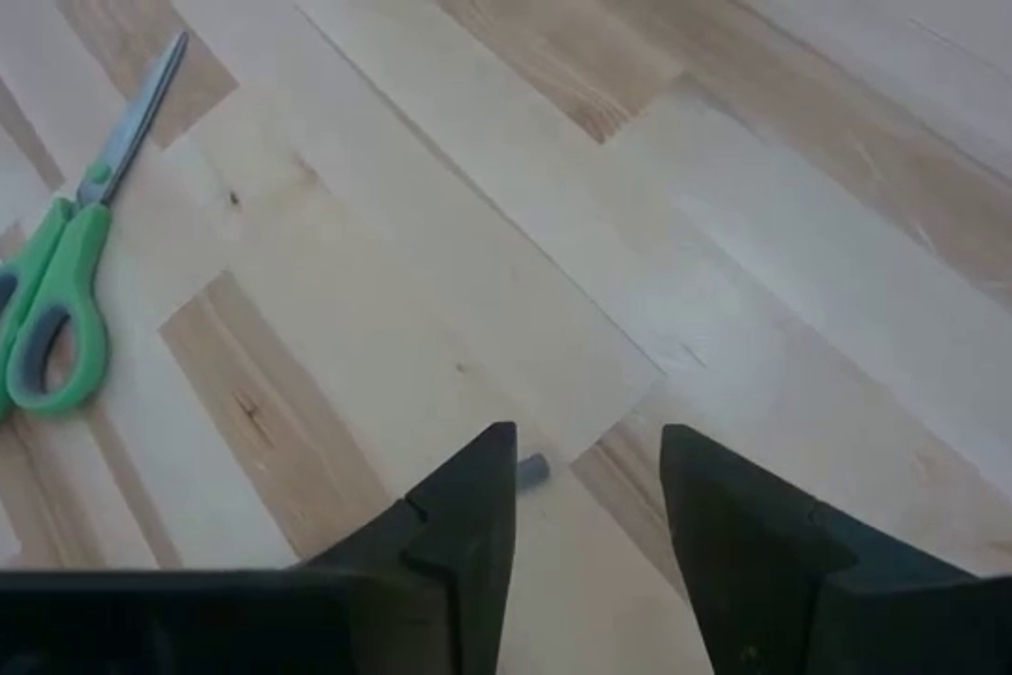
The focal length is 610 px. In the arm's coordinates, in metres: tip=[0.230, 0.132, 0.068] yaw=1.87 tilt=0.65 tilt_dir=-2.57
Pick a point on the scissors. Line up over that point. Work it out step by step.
Scissors: pixel (32, 299)
Spot straight below the gripper: (622, 473)
Error right in the image ≈ -0.241 m
Error up in the image ≈ 0.072 m
Image right, in the arm's axes = (cos(yaw), sin(yaw)) = (cos(1.87), sin(1.87)) = (-0.295, 0.956)
Image up, in the arm's axes = (-sin(yaw), cos(yaw)) = (-0.956, -0.295)
Move = error right × image right + error up × image up = -0.241 × (-0.295, 0.956) + 0.072 × (-0.956, -0.295) = (0.002, -0.252) m
Target = tip + move = (0.230, 0.132) + (0.002, -0.252) = (0.232, -0.120) m
Distance to move = √(0.002² + (-0.252)²) = 0.252 m
Lined up before the move (within 0.02 m)? 0.252 ≥ 0.02, so no
